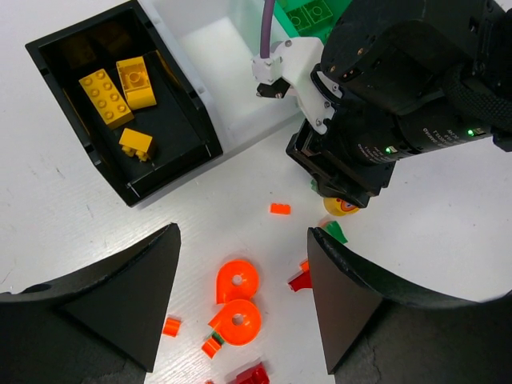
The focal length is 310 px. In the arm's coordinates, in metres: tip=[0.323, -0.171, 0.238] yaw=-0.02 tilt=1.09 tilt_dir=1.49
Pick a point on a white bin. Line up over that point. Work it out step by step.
White bin: pixel (216, 72)
Going straight down, the gripper lands at: (226, 248)
Gap right in the picture ≈ -0.020 m
Gap up in the picture ≈ 0.224 m
Picture right, in the arm's axes = (cos(yaw), sin(yaw)) = (cos(-0.02), sin(-0.02)) = (1.000, -0.020)
Picture up, in the arm's axes = (-sin(yaw), cos(yaw)) = (0.020, 1.000)
Move = gap right × picture right + gap up × picture up = -0.020 × (1.000, -0.020) + 0.224 × (0.020, 1.000) = (-0.016, 0.224) m
Goal = tip + move = (0.323, -0.171) + (-0.016, 0.224) = (0.307, 0.053) m
Length of the move = √((-0.016)² + 0.224²) = 0.225 m
Lined up already (within 0.02 m)? 0.225 ≥ 0.02, so no
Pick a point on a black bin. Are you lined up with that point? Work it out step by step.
Black bin: pixel (104, 172)
Going straight down, the gripper lands at: (226, 248)
Gap right in the picture ≈ -0.121 m
Gap up in the picture ≈ 0.067 m
Picture right, in the arm's axes = (cos(yaw), sin(yaw)) = (cos(-0.02), sin(-0.02)) = (1.000, -0.020)
Picture up, in the arm's axes = (-sin(yaw), cos(yaw)) = (0.020, 1.000)
Move = gap right × picture right + gap up × picture up = -0.121 × (1.000, -0.020) + 0.067 × (0.020, 1.000) = (-0.120, 0.069) m
Goal = tip + move = (0.323, -0.171) + (-0.120, 0.069) = (0.203, -0.102) m
Length of the move = √((-0.120)² + 0.069²) = 0.138 m
Lined up (within 0.02 m)? 0.138 ≥ 0.02, so no
